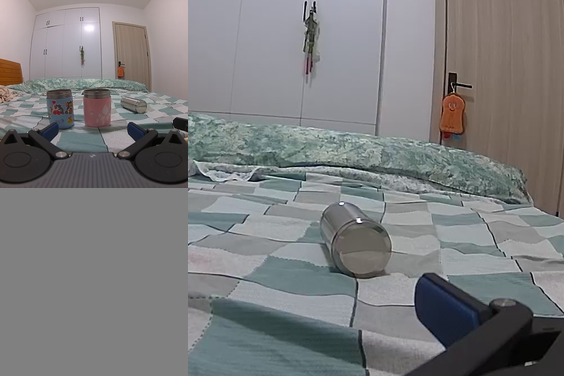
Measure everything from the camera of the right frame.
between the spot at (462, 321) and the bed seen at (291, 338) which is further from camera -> The bed seen at (291, 338).
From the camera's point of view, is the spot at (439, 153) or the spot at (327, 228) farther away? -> The spot at (439, 153).
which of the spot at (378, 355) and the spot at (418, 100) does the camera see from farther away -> The spot at (418, 100).
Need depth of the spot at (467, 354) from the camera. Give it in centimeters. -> 7.4 cm.
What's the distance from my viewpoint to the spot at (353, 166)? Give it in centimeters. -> 114.8 cm.
